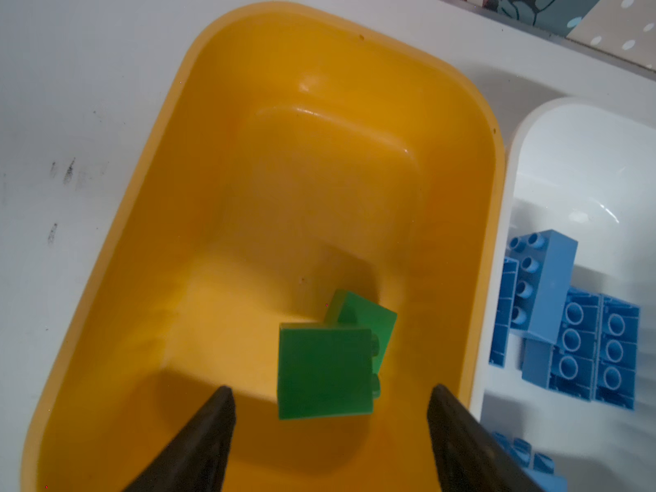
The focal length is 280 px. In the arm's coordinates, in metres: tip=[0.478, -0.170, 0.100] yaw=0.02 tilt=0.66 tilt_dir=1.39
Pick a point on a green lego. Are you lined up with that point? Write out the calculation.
Green lego: pixel (327, 381)
Where the gripper would land if lowered vertically: (317, 374)
Gap right in the picture ≈ 0.004 m
Gap up in the picture ≈ -0.003 m
Picture right, in the arm's axes = (cos(yaw), sin(yaw)) = (cos(0.02), sin(0.02)) = (1.000, 0.020)
Picture up, in the arm's axes = (-sin(yaw), cos(yaw)) = (-0.020, 1.000)
Move = gap right × picture right + gap up × picture up = 0.004 × (1.000, 0.020) + (-0.003) × (-0.020, 1.000) = (0.004, -0.003) m
Target = tip + move = (0.478, -0.170) + (0.004, -0.003) = (0.482, -0.173) m
Length of the move = √(0.004² + (-0.003)²) = 0.005 m
Lined up (within 0.02 m)? 0.005 < 0.02, so yes
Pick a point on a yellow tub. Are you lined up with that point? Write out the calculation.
Yellow tub: pixel (319, 176)
Where the gripper would land if lowered vertically: (317, 374)
Gap right in the picture ≈ 0.007 m
Gap up in the picture ≈ 0.108 m
Picture right, in the arm's axes = (cos(yaw), sin(yaw)) = (cos(0.02), sin(0.02)) = (1.000, 0.020)
Picture up, in the arm's axes = (-sin(yaw), cos(yaw)) = (-0.020, 1.000)
Move = gap right × picture right + gap up × picture up = 0.007 × (1.000, 0.020) + 0.108 × (-0.020, 1.000) = (0.005, 0.108) m
Target = tip + move = (0.478, -0.170) + (0.005, 0.108) = (0.483, -0.062) m
Length of the move = √(0.005² + 0.108²) = 0.108 m
Lined up (within 0.02 m)? 0.108 ≥ 0.02, so no
